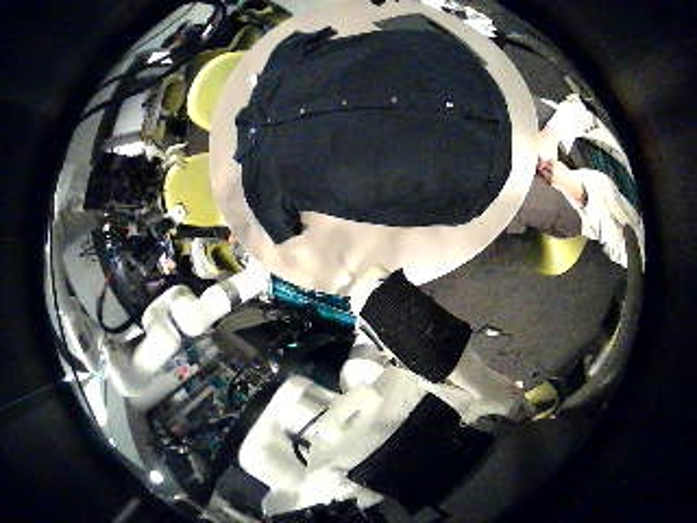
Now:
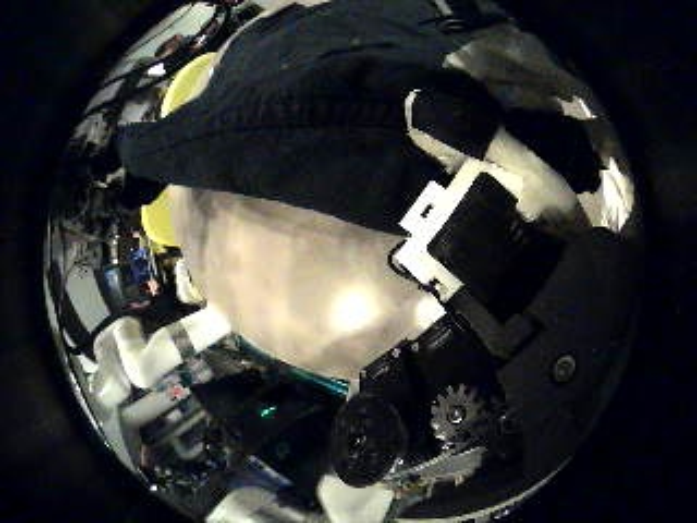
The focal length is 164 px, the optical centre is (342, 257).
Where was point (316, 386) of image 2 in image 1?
[334, 321]
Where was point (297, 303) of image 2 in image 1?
[335, 250]
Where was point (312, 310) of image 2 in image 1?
[344, 253]
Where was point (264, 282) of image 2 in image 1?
[315, 240]
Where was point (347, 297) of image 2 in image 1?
[363, 244]
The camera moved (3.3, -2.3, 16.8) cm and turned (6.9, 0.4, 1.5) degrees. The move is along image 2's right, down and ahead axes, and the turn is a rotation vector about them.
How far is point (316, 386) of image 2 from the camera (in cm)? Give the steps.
In image 1: (334, 321)
Lens distortion: too large to triangulate
Estimated depth: about 30.1 cm
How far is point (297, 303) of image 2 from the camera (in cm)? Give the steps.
In image 1: (335, 250)
Lens distortion: small
Corrected for the turn = (335, 250) rotated by (-6.9, -0.4, -1.5) degrees = (334, 270)
Disparity in x = 334 - 297 = 37 px
Pixels from centre = 334 - 342 = -8 px
Depth = (focal length * move right - pixels from centre * move ahead) / disparity = (164 * 3.3 - (-8) * 16.8) / 37 = (541.2 - (-134.4)) / 37 = 675.6 / 37 = 18.3 cm
